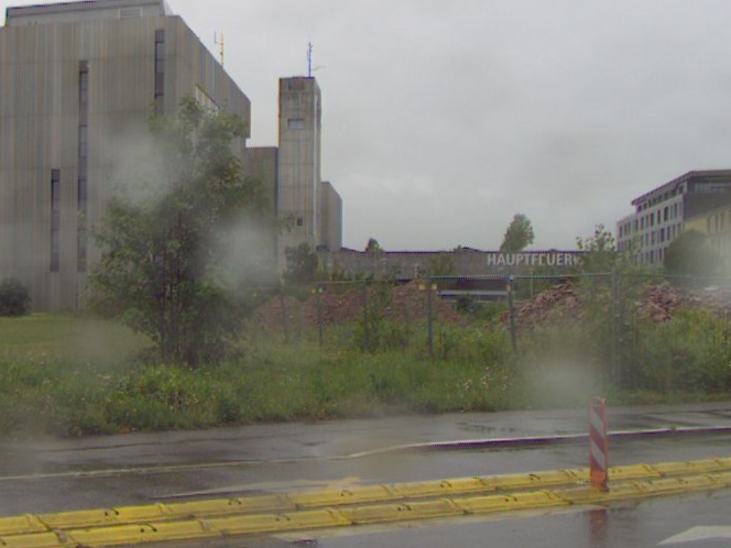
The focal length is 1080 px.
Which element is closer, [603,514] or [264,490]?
[264,490]

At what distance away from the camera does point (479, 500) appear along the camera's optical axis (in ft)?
28.3

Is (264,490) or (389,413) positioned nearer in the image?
(264,490)

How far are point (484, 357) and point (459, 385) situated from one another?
15.4ft

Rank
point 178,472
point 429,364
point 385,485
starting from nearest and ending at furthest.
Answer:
point 385,485
point 178,472
point 429,364

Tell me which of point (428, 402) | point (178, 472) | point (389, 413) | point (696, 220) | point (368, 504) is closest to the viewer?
point (368, 504)

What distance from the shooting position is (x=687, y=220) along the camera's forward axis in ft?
271

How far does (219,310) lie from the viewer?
2116 cm

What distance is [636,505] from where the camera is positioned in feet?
30.1

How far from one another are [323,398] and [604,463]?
566 centimetres

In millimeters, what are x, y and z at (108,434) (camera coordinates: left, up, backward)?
(3031, -1839, -12607)

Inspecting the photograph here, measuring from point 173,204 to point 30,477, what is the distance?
32.2ft

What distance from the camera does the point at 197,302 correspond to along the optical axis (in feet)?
67.3

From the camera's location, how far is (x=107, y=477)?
12561 millimetres

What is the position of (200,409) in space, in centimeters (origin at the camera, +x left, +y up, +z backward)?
(199, -158, -1306)

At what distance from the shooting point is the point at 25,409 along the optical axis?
11.9 m

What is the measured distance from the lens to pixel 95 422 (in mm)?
12212

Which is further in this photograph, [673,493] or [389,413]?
[389,413]

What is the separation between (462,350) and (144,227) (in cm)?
745

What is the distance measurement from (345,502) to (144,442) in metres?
5.41

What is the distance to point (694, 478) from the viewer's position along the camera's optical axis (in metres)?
10.1

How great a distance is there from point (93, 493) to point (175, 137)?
973 cm

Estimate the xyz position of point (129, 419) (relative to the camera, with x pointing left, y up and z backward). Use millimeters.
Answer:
(2744, -1653, -12458)
